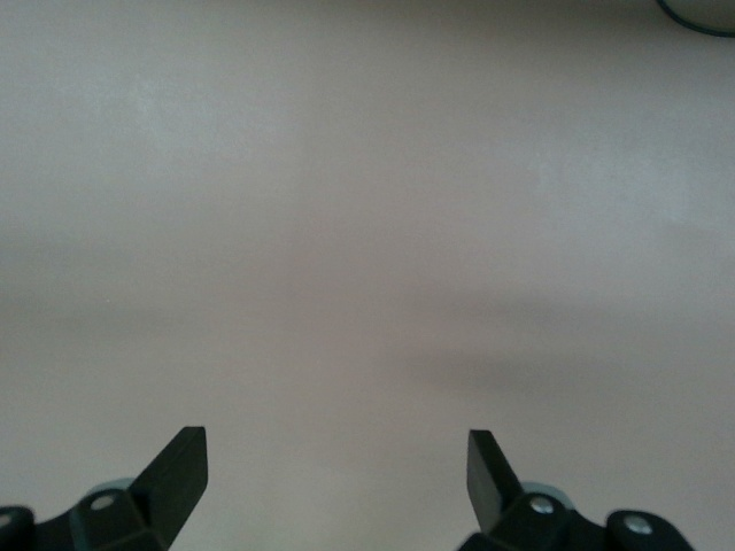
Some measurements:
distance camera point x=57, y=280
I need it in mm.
554 mm
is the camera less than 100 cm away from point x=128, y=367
yes
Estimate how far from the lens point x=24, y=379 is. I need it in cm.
57.8 cm
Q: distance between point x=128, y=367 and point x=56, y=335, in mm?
98 mm
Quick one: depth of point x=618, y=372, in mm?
596 mm
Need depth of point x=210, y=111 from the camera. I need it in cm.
51.9 cm
